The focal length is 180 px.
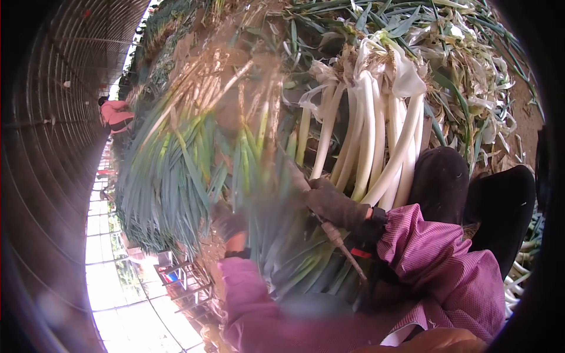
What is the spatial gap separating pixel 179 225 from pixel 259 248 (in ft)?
1.422

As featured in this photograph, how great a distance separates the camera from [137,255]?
1.881 metres

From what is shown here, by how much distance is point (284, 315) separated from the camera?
1.002ft

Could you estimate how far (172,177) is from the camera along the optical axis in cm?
67.8

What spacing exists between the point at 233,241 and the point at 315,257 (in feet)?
0.703

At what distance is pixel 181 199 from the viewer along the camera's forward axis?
67.4cm

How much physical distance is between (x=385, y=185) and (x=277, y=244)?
326mm

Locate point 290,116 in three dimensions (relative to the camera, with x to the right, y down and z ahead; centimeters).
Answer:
(4.4, -16.3, 51.2)

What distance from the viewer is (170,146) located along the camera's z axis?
0.640 metres

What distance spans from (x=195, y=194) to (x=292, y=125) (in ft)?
1.589

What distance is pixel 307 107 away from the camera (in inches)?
17.39

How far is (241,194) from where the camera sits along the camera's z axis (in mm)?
562

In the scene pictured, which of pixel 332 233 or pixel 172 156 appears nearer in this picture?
pixel 332 233

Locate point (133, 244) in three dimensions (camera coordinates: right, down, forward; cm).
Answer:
(-200.1, 103.0, 181.6)

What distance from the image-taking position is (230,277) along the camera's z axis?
1.231ft

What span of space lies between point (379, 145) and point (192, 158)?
64.6cm

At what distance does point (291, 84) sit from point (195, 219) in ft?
2.211

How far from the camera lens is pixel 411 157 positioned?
0.272 metres

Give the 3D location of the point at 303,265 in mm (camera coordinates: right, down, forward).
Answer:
(64, 208, 360)
